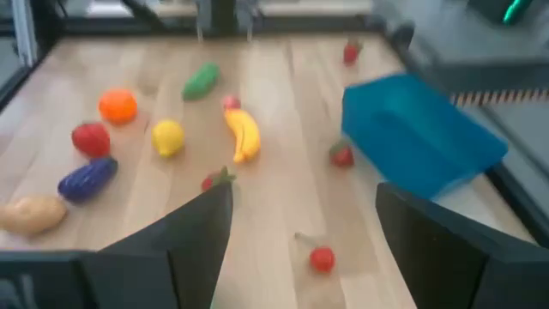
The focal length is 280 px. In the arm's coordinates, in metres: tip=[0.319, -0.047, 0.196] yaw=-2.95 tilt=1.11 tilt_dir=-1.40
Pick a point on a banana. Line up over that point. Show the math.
Banana: at (241, 123)
Spot straight below the gripper: below the picture
Error right in the picture ≈ -0.049 m
Error up in the picture ≈ 0.246 m
Picture right, in the arm's axes = (cos(yaw), sin(yaw)) = (cos(-2.95), sin(-2.95)) = (-0.982, -0.190)
Picture up, in the arm's axes = (-sin(yaw), cos(yaw)) = (0.190, -0.982)
Move = error right × picture right + error up × picture up = -0.049 × (-0.982, -0.190) + 0.246 × (0.190, -0.982) = (0.095, -0.232) m
Goal = tip + move = (0.319, -0.047) + (0.095, -0.232) = (0.414, -0.279) m
Length of the move = √(0.095² + (-0.232)²) = 0.251 m
Lined up to begin with (within 0.02 m)? 0.251 ≥ 0.02, so no
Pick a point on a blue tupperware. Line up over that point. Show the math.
Blue tupperware: at (425, 146)
Spot straight below the gripper: below the picture
Error right in the picture ≈ 0.233 m
Error up in the picture ≈ 0.240 m
Picture right, in the arm's axes = (cos(yaw), sin(yaw)) = (cos(-2.95), sin(-2.95)) = (-0.982, -0.190)
Picture up, in the arm's axes = (-sin(yaw), cos(yaw)) = (0.190, -0.982)
Move = error right × picture right + error up × picture up = 0.233 × (-0.982, -0.190) + 0.240 × (0.190, -0.982) = (-0.183, -0.280) m
Goal = tip + move = (0.319, -0.047) + (-0.183, -0.280) = (0.136, -0.327) m
Length of the move = √((-0.183)² + (-0.280)²) = 0.334 m
Lined up to begin with (within 0.02 m)? 0.334 ≥ 0.02, so no
